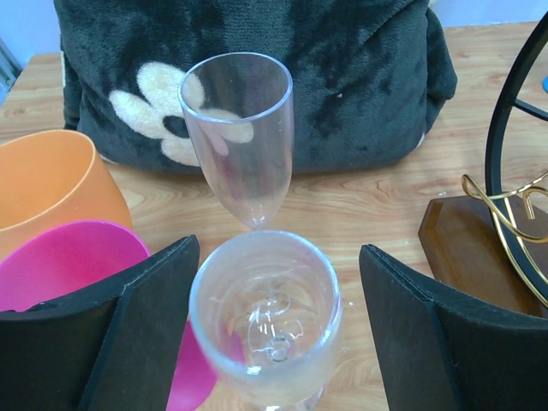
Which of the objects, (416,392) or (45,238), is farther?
(45,238)

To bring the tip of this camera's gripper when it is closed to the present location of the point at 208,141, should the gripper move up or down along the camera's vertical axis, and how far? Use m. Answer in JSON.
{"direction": "up", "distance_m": 0.049}

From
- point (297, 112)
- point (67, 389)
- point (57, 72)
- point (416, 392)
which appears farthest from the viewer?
point (57, 72)

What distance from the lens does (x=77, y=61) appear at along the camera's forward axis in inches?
10.71

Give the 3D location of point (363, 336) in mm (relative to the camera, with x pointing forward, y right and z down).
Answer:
(289, 73, 112)

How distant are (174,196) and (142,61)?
0.559ft

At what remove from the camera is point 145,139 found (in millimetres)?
296

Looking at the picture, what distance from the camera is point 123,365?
82 millimetres

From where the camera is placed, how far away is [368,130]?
0.302 meters

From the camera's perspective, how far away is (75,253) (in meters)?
0.176

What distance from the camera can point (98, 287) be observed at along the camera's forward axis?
90 mm

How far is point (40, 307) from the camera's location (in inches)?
2.92

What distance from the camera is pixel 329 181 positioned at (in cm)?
38.9

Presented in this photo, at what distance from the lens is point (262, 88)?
0.180 meters

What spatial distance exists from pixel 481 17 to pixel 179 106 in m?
0.577

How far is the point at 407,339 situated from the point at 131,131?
283 mm

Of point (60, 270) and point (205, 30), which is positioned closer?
point (60, 270)

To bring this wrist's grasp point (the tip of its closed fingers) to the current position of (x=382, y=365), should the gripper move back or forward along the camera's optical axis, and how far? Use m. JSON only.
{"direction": "back", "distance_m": 0.032}

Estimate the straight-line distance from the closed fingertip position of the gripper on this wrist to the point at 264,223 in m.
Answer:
0.086

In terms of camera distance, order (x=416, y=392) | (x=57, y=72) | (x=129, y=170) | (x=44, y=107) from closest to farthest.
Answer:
(x=416, y=392)
(x=129, y=170)
(x=44, y=107)
(x=57, y=72)

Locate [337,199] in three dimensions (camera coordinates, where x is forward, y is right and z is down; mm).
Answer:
(374, 65, -10)

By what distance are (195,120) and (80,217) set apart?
0.086 m

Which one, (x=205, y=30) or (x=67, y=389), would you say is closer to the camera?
(x=67, y=389)

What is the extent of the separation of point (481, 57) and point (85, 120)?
565 mm

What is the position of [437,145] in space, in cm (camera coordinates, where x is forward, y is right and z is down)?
(41.5, 19.8, -7.9)

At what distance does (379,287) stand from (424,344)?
0.038 meters

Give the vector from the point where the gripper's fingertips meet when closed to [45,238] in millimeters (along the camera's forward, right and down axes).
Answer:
(15, -115, -4)
